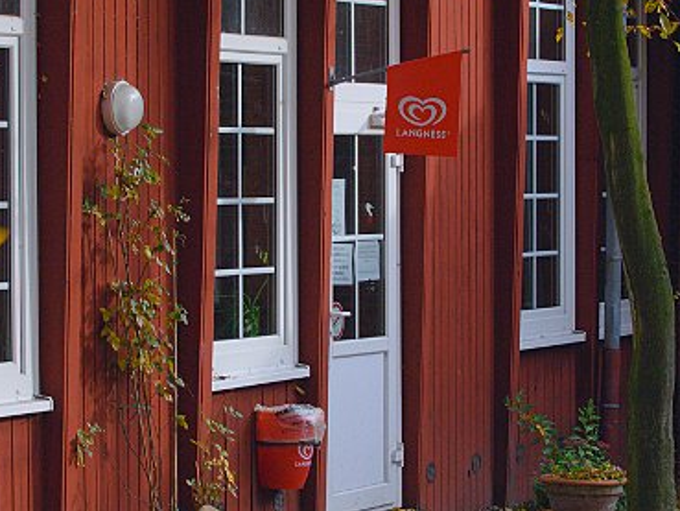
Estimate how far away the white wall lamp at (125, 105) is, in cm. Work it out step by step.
Opposite edges: (120, 78), (120, 138)
Physical size ~ 28.0 cm
Size in pixels = 138 - 78 = 60 px
Focal length ~ 2300 px
Distance = focal length * physical size / size in pixels = 2300 * 28.0 / 60 = 1073.3 cm
